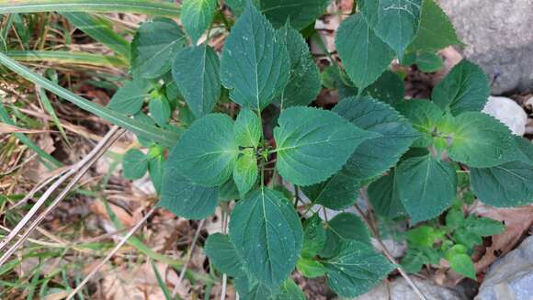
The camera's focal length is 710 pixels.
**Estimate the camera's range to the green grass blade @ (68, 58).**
Close to 60.6 cm.

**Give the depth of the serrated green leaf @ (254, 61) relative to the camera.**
The serrated green leaf @ (254, 61) sits about 47.0 cm away.

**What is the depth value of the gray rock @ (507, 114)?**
60.5 cm or so.

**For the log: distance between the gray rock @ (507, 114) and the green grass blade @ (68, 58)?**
It comes to 37.5 cm.

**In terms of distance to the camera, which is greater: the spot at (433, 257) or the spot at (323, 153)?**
That's the spot at (433, 257).

